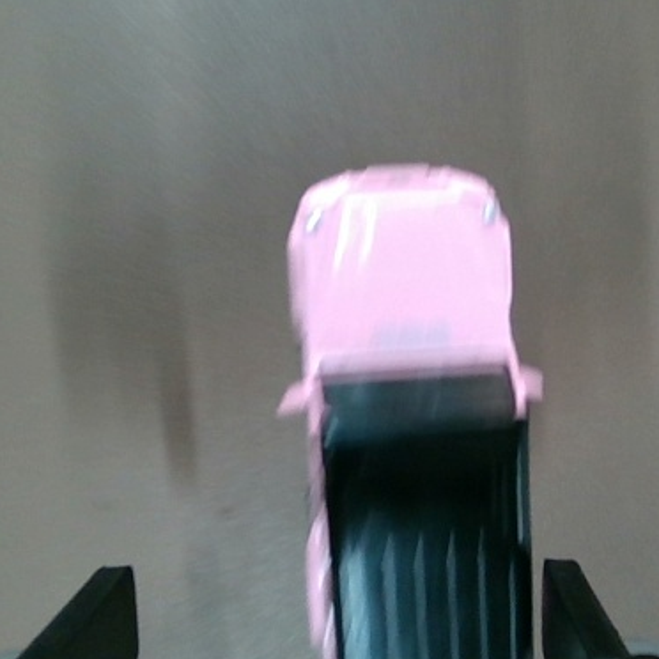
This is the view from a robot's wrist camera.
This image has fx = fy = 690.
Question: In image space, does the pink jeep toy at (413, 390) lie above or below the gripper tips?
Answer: Above

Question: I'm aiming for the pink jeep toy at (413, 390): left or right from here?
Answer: Right

